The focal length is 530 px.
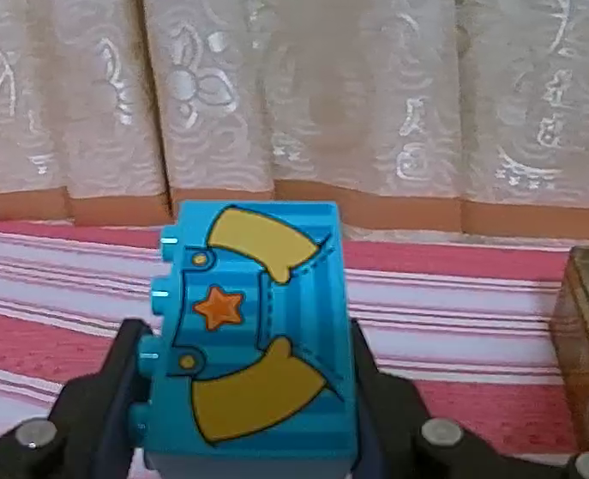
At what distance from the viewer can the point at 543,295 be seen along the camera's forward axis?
0.346 metres

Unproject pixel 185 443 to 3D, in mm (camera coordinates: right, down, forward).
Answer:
(-18, 36, 86)

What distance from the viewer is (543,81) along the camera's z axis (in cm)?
36.6

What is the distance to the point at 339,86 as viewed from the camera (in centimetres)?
39.3

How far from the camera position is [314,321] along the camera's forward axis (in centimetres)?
10.5

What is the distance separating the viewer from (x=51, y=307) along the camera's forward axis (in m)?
0.328

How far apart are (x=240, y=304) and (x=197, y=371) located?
1.7 cm

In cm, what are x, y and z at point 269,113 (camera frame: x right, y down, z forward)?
(-2.0, -10.3, 42.4)

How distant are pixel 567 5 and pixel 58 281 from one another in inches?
17.31

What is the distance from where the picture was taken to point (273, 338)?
10.1 cm

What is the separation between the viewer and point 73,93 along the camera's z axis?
1.287 ft

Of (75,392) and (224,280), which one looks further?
(224,280)

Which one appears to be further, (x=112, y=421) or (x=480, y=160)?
(x=480, y=160)

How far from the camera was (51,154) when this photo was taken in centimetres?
43.2

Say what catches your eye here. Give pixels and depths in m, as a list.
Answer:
- toy block (254, 353): 0.099 m

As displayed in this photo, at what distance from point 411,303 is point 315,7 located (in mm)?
229

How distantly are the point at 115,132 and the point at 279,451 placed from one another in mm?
373

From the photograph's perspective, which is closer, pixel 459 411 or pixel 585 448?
pixel 585 448
